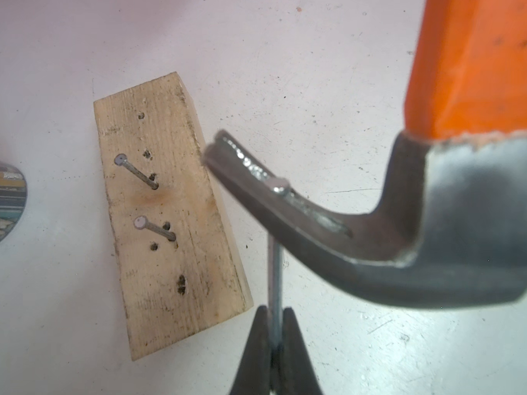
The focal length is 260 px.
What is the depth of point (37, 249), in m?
0.231
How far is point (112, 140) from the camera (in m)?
0.219
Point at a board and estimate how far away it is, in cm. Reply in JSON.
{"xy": [183, 281], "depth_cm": 18.0}
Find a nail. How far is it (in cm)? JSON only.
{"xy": [121, 160], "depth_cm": 18.3}
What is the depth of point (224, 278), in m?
0.178
